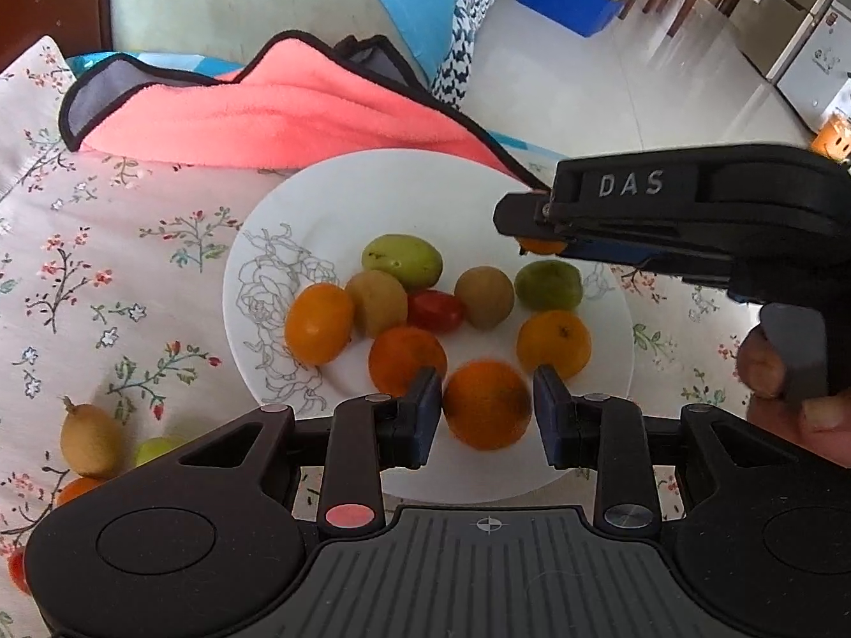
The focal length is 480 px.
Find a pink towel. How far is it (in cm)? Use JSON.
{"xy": [286, 122], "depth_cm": 25.5}
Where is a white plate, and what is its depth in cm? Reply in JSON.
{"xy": [337, 199], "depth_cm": 24.8}
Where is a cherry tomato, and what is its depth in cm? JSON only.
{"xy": [434, 310], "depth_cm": 21.0}
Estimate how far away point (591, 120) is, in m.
1.152
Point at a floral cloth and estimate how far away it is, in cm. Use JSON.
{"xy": [95, 269], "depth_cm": 17.4}
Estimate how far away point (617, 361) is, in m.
0.233
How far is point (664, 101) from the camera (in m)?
1.461
